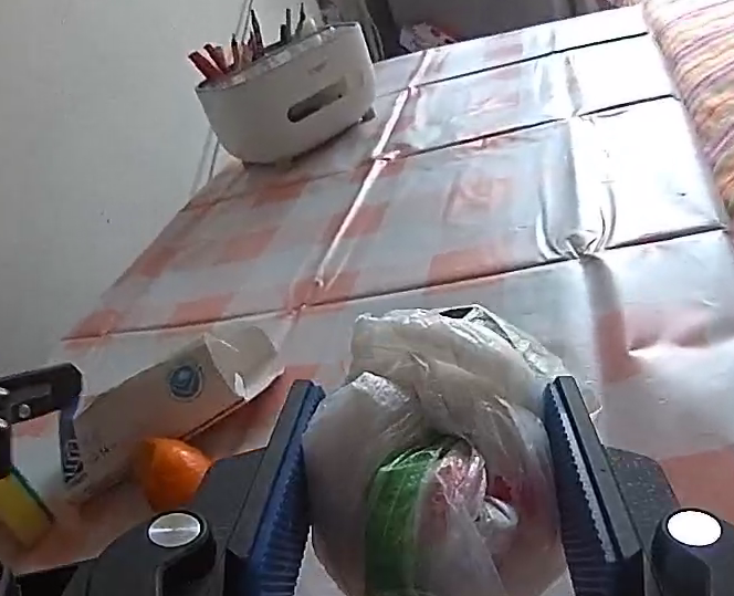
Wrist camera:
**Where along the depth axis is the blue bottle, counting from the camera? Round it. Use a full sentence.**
I can't spot any blue bottle.

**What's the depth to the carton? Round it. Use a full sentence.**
The range from the camera to the carton is 38cm.

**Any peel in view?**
yes

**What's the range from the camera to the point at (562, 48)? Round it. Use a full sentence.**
The point at (562, 48) appears at a camera distance of 83cm.

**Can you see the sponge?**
yes

